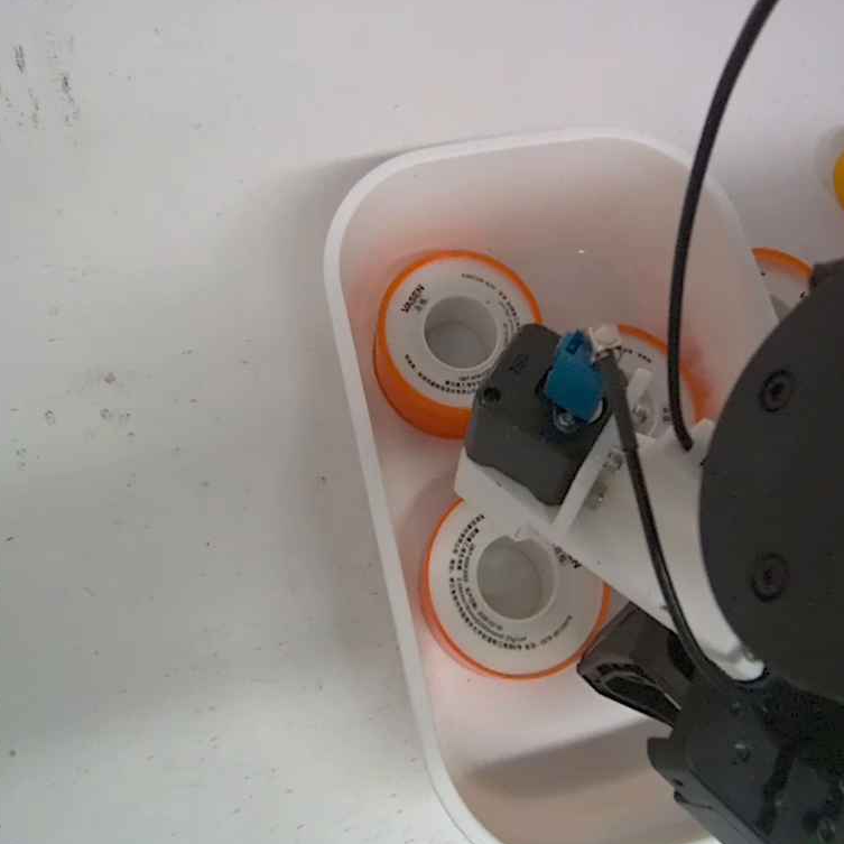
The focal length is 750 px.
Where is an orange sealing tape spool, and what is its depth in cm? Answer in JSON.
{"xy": [458, 305], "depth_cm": 31.7}
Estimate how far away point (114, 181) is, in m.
0.340
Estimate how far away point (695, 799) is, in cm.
18.2
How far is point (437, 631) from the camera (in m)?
0.283
